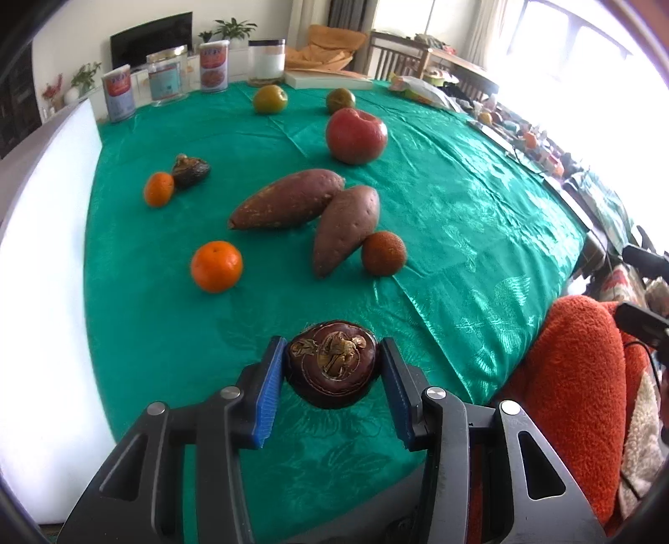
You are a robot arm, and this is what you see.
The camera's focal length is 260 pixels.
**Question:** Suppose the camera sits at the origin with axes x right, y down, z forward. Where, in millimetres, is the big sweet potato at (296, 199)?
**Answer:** (-25, -54, 175)

